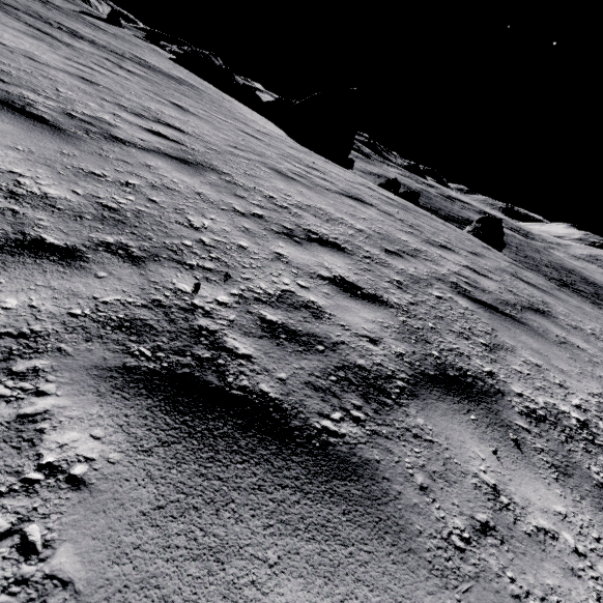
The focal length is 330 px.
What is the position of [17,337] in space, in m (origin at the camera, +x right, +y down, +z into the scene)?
(-1.11, 0.14, 1.26)

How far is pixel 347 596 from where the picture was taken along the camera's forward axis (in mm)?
1016

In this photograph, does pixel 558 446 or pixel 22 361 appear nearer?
pixel 22 361

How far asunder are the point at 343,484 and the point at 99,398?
100 centimetres

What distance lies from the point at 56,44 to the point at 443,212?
209 feet

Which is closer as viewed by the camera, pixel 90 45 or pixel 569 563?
pixel 569 563

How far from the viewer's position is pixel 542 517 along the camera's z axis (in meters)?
1.65

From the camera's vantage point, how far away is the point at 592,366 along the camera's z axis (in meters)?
4.12

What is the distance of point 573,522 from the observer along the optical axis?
5.60ft

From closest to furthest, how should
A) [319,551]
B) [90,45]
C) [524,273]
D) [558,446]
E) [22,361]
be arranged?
[319,551] < [22,361] < [558,446] < [524,273] < [90,45]

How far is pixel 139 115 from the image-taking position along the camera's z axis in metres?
5.62

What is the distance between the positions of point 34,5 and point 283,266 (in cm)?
2579

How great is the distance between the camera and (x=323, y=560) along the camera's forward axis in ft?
3.52

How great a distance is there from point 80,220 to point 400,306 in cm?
269

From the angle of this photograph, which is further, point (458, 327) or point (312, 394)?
point (458, 327)

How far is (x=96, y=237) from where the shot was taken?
205 centimetres

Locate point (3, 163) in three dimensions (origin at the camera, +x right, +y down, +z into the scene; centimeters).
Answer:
(-216, -100, 234)

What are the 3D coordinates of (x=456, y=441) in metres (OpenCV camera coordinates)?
(0.86, 0.78, 1.86)

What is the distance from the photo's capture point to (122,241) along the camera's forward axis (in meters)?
2.14

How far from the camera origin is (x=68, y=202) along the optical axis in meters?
2.27

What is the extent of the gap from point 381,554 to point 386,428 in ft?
2.04

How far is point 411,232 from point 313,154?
739cm

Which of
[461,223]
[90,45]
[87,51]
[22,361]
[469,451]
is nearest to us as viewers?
[22,361]
